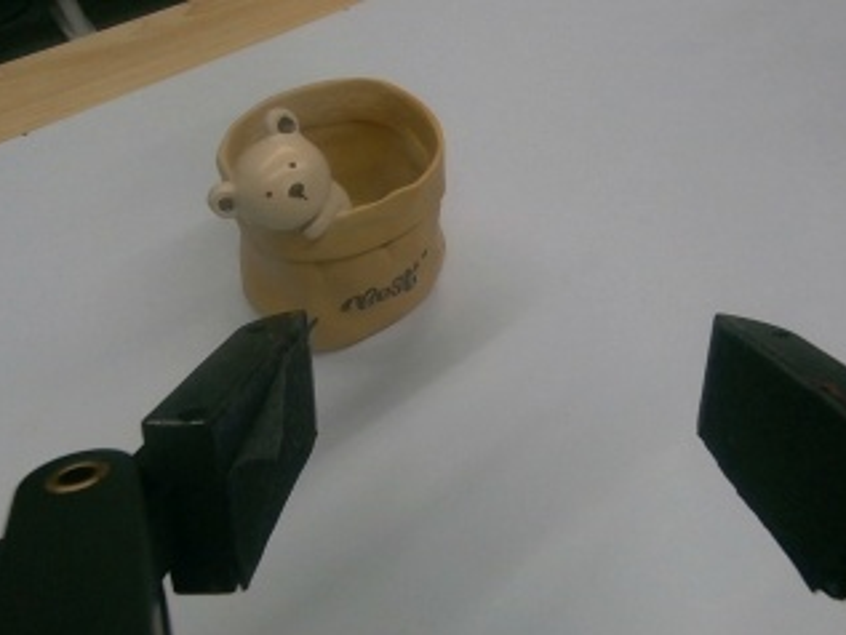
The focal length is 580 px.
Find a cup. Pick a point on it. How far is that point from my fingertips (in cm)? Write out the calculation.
Where the fingertips would meet: pixel (503, 359), depth ≈ 11.4 cm
Cup: pixel (348, 252), depth ≈ 19.7 cm
Forward = object depth − fingertip depth = 19.7 − 11.4 = 8.3 cm
Right of the fingertips ≈ -4.6 cm
Down from the fingertips ≈ -3.1 cm
Total distance = √(forward² + right² + down²) = √(8.3² + (-4.6)² + (-3.1)²) = 10.0 cm
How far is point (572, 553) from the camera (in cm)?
20.9
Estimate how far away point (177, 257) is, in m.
0.267
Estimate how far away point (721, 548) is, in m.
0.213
